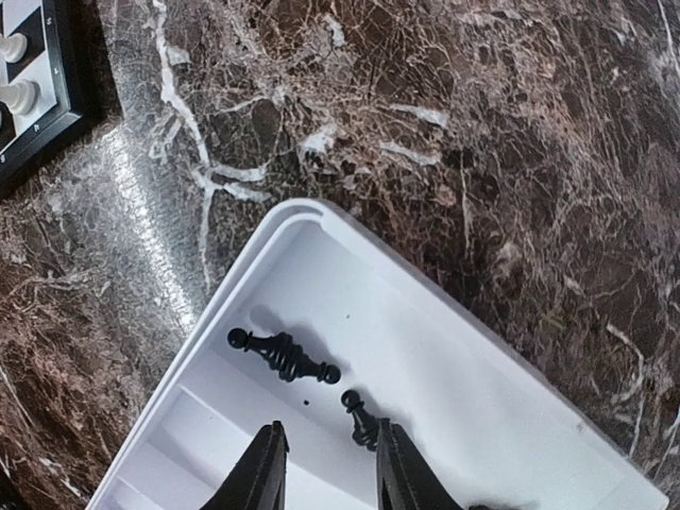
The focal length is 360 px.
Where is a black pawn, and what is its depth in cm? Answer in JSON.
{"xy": [287, 358], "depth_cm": 13.5}
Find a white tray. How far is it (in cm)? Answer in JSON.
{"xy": [504, 441], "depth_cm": 14.8}
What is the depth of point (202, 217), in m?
0.144
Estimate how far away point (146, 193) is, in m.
0.144
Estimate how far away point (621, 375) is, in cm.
14.3
